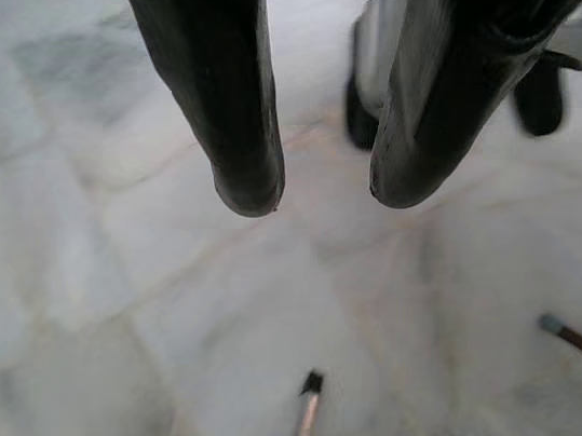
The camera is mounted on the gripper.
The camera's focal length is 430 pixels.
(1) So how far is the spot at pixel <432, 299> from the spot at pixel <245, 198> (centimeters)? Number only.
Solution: 58.3
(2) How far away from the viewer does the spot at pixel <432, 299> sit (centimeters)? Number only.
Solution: 61.5
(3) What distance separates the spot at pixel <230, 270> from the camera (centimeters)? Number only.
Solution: 61.4
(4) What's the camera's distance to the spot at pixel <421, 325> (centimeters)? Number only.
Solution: 61.4
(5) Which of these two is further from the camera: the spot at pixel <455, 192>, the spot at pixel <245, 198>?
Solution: spot at pixel <455, 192>
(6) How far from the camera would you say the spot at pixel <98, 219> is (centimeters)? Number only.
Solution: 61.0
